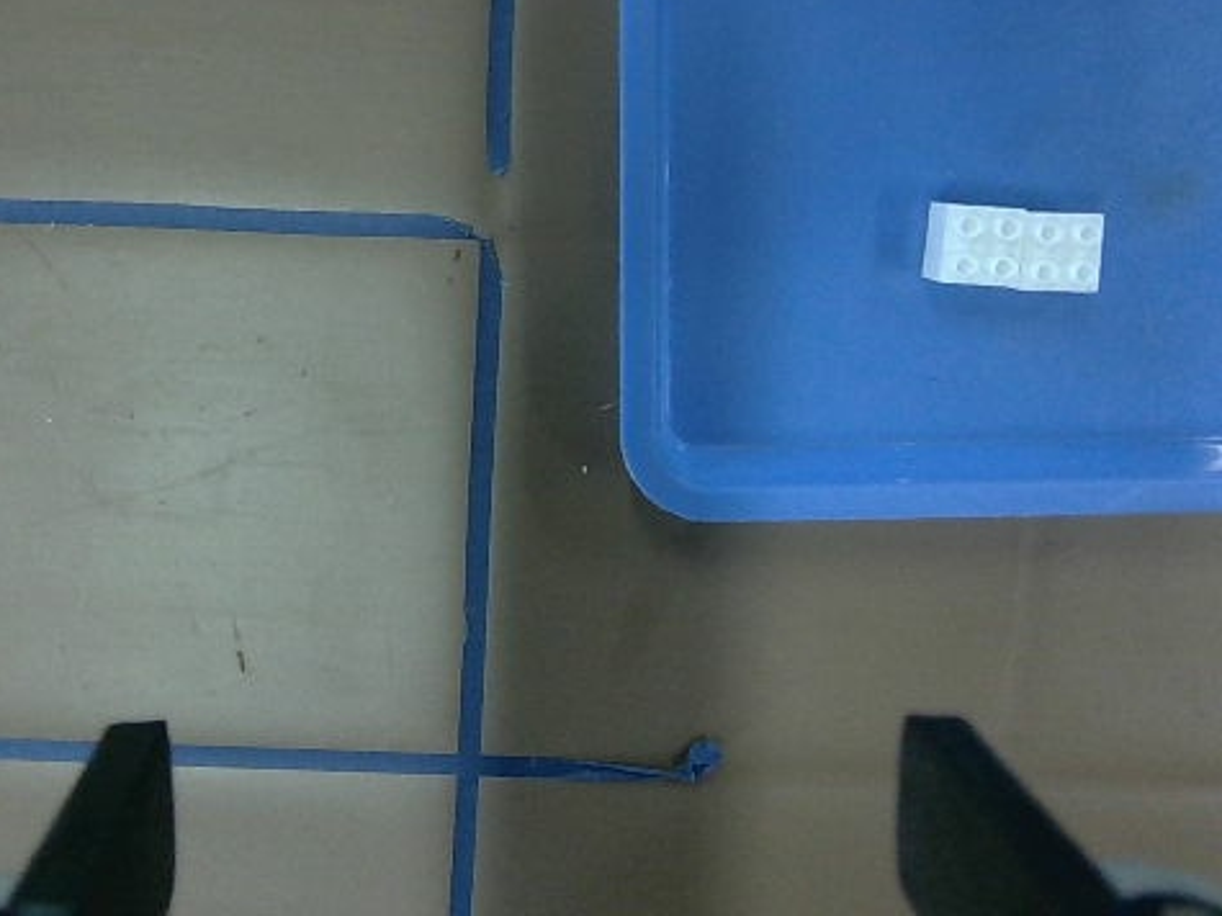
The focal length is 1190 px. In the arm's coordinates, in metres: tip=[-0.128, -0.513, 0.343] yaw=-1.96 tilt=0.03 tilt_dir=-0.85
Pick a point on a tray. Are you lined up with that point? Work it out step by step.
Tray: pixel (873, 29)
Where the gripper would land: (473, 368)
Error right in the image ≈ 0.168 m
Error up in the image ≈ 0.139 m
Image right, in the arm's axes = (cos(yaw), sin(yaw)) = (cos(-1.96), sin(-1.96)) = (-0.379, -0.925)
Image up, in the arm's axes = (-sin(yaw), cos(yaw)) = (0.925, -0.379)
Move = error right × image right + error up × image up = 0.168 × (-0.379, -0.925) + 0.139 × (0.925, -0.379) = (0.065, -0.208) m
Target = tip + move = (-0.128, -0.513) + (0.065, -0.208) = (-0.063, -0.721) m
Length of the move = √(0.065² + (-0.208)²) = 0.218 m
Lined up (within 0.02 m)? 0.218 ≥ 0.02, so no
